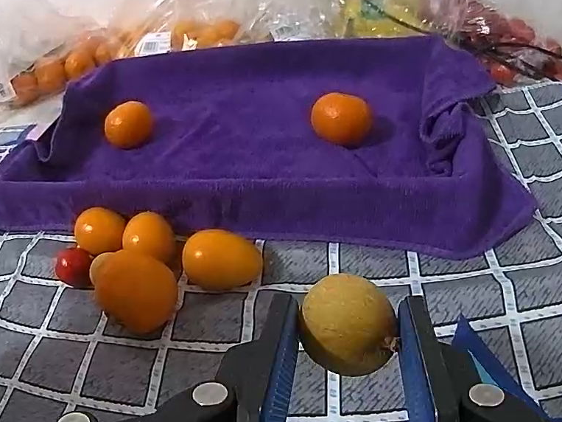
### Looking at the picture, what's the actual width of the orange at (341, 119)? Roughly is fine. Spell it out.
four centimetres

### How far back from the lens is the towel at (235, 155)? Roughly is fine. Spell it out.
thirty-two centimetres

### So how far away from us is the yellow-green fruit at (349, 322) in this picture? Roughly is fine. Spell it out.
eleven centimetres

